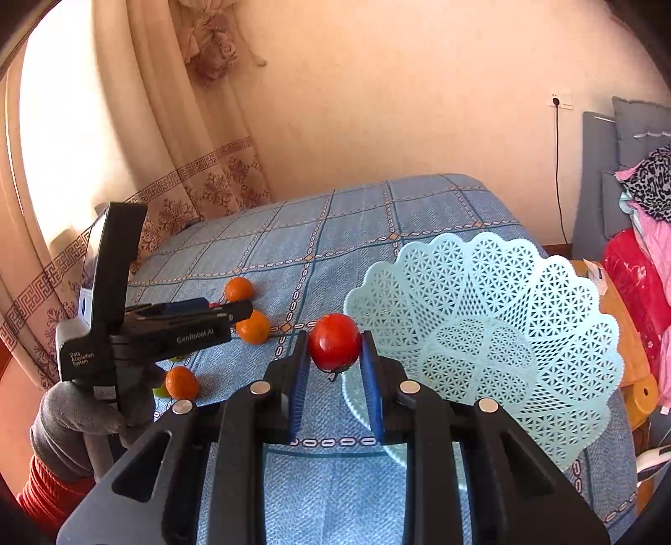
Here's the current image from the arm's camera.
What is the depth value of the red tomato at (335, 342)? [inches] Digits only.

4.3

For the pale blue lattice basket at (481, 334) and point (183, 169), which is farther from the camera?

point (183, 169)

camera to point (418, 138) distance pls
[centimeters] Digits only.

97.6

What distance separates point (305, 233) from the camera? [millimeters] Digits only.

440

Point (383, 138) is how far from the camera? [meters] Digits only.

1.010

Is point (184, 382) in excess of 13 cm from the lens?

Yes.

